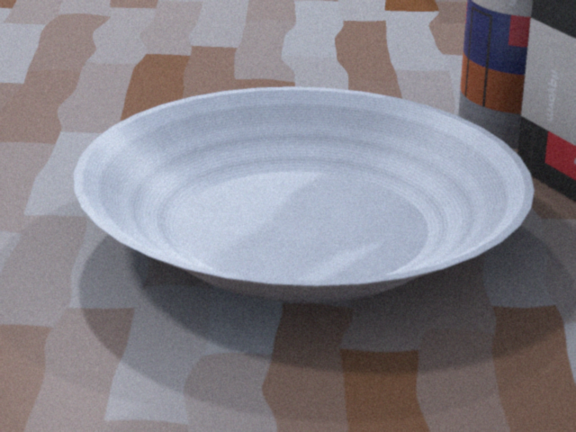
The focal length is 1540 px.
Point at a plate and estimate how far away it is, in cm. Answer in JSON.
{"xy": [303, 190], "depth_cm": 56.4}
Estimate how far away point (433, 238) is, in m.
0.529
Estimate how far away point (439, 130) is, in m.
0.574
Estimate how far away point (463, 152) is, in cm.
56.2
